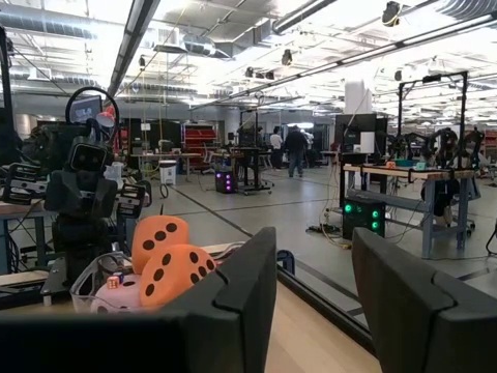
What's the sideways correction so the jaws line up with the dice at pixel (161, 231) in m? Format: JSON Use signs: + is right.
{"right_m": -0.201}
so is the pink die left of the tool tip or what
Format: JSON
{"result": true}
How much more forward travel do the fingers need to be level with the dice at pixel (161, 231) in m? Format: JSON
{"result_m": 0.348}
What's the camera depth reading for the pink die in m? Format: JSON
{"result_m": 0.448}
